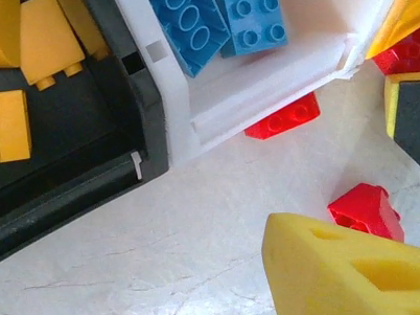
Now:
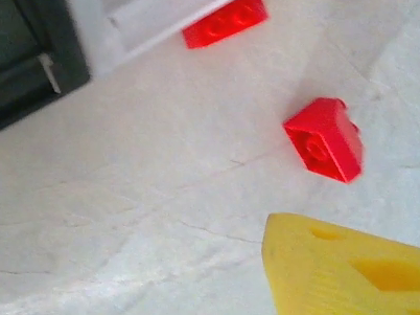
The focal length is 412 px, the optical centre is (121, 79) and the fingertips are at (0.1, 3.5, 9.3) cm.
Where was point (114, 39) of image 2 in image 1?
[192, 138]
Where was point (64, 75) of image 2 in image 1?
[148, 167]
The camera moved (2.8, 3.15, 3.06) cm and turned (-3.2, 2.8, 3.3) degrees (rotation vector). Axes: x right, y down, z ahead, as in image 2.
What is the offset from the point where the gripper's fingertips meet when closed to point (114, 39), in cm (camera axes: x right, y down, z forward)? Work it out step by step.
Same point in image 1: (192, 138)
Lens distortion: small
Without the rotation = (192, 138) rotated by (3.2, -2.8, -3.3) degrees = (174, 111)
Disparity in y = 111 - 39 = 72 px
Pixels from centre = 111 - 79 = 32 px
Depth = (focal length * move down - pixels from centre * move ahead) / disparity = (412 * 3.15 - 32 * 3.06) / 72 = (1297.8 - 97.92) / 72 = 1199.88 / 72 = 16.7 cm
Right of the camera = (x - centre x) * depth / focal length = (114 - 121) * 16.7 / 412 = -0.3 cm
Down from the camera = (y - centre y) * depth / focal length = (39 - 79) * 16.7 / 412 = -1.6 cm
Offset = (right, down, depth) - fingertips = (-0.3, -1.6, 16.7) - (0.1, 3.5, 9.3) = (-0.4, -5.1, 7.4) cm
Between the fingers? no
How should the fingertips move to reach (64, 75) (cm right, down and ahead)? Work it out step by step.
Same point in image 1: (148, 167)
Lens distortion: small
Without the rotation = (148, 167) rotated by (3.2, -2.8, -3.3) degrees = (132, 142)
Disparity in x = 132 - 64 = 68 px
Pixels from centre = 132 - 121 = 11 px
Depth = (focal length * move right - pixels from centre * move ahead) / disparity = (412 * 2.8 - 11 * 3.06) / 68 = (1153.6 - 33.66) / 68 = 1119.94 / 68 = 16.5 cm
Right of the camera = (x - centre x) * depth / focal length = (64 - 121) * 16.5 / 412 = -2.3 cm
Down from the camera = (y - centre y) * depth / focal length = (75 - 79) * 16.5 / 412 = -0.2 cm
Offset = (right, down, depth) - fingertips = (-2.3, -0.2, 16.5) - (0.1, 3.5, 9.3) = (-2.4, -3.7, 7.2) cm
Between the fingers? no
